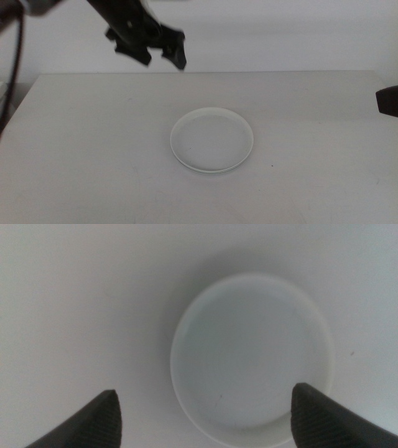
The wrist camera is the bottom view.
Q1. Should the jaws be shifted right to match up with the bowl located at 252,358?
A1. Yes.

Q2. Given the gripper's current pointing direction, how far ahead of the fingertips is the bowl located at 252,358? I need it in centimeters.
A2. Roughly 19.9 centimeters.

